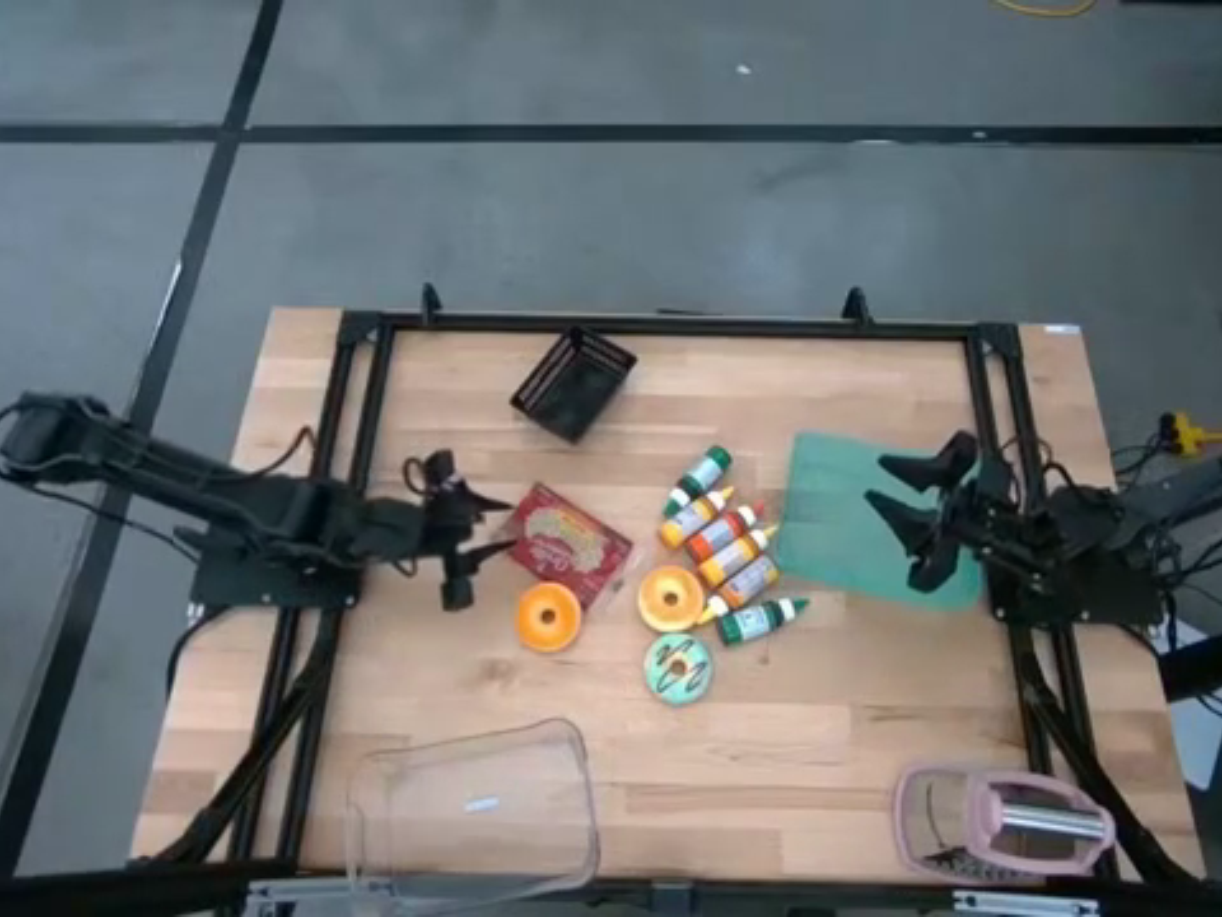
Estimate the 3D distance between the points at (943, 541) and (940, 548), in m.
0.010
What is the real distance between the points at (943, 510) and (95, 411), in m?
0.853
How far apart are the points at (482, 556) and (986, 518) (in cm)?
54.5
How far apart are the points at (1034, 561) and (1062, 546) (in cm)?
5.2
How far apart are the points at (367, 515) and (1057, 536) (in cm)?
66.8
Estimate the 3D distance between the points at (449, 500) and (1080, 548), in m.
0.634
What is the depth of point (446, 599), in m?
0.913
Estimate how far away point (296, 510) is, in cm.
82.5
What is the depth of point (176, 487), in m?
0.789
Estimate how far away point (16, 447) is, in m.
0.770
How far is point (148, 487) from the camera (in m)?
0.839
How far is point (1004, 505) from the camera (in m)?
0.780
